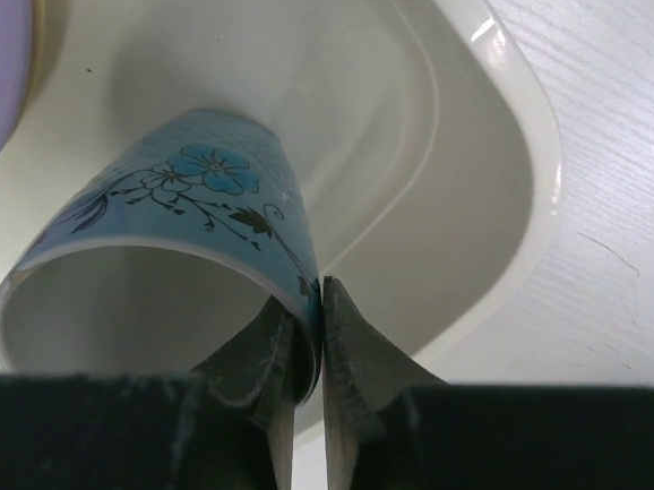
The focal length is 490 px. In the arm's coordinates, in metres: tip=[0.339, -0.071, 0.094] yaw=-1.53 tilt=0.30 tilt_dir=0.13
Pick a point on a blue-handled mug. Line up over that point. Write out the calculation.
Blue-handled mug: pixel (149, 272)
Spot straight below the gripper: (317, 174)
Gap right in the image ~ -0.057 m
Gap up in the image ~ -0.009 m
Image right, in the arm's axes = (cos(yaw), sin(yaw)) = (cos(-1.53), sin(-1.53)) = (0.041, -0.999)
Image up, in the arm's axes = (-sin(yaw), cos(yaw)) = (0.999, 0.041)
Move = gap right * image right + gap up * image up = -0.057 * (0.041, -0.999) + (-0.009) * (0.999, 0.041) = (-0.011, 0.057) m
New position = tip + move = (0.339, -0.071) + (-0.011, 0.057) = (0.328, -0.014) m
Distance to move = sqrt((-0.011)**2 + 0.057**2) = 0.058 m
Lined up before moving (within 0.02 m)? 0.058 >= 0.02, so no
